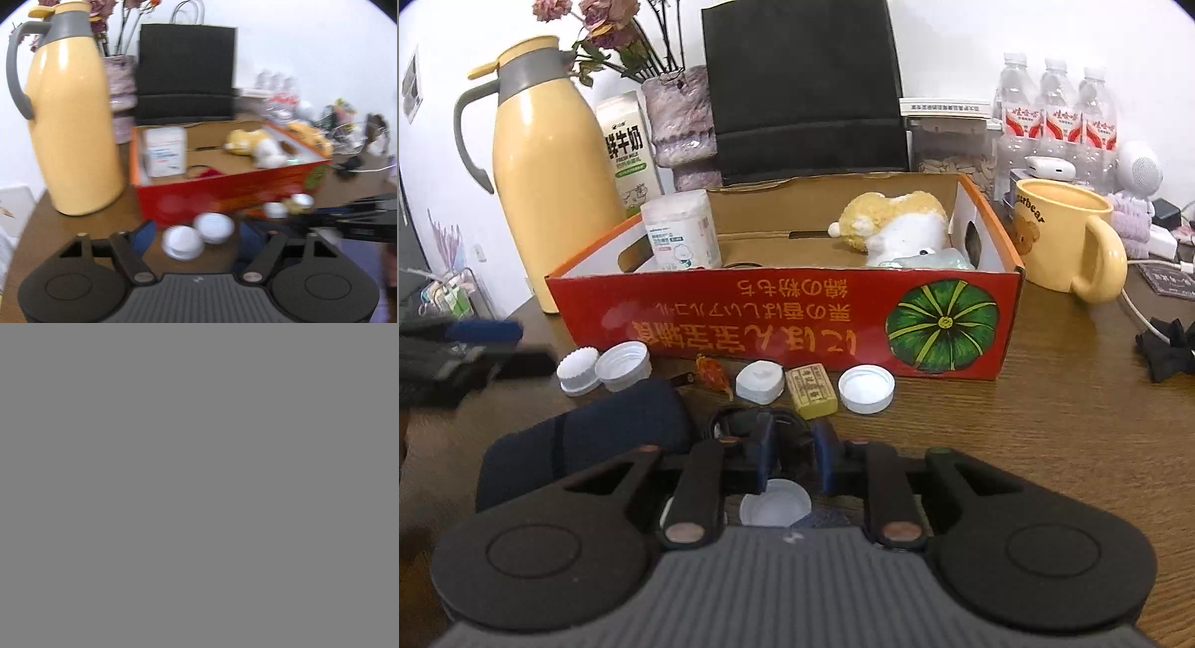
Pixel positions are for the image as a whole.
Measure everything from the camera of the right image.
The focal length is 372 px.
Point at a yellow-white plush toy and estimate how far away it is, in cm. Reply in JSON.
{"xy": [897, 223], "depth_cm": 28.1}
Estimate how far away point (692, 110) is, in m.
0.441
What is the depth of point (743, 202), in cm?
40.7
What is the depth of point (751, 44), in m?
0.364
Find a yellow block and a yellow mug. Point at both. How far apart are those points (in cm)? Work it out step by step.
Yellow block: pixel (811, 396), depth ~ 19.3 cm
Yellow mug: pixel (1066, 239), depth ~ 22.7 cm
Offset across the image ~ 22.9 cm
Depth offset = 22.7 - 19.3 = 3.4 cm
Total distance = sqrt(offset across the image**2 + depth offset**2) = sqrt(22.9**2 + 3.4**2) = 23.2 cm
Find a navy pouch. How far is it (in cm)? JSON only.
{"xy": [598, 433], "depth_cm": 16.4}
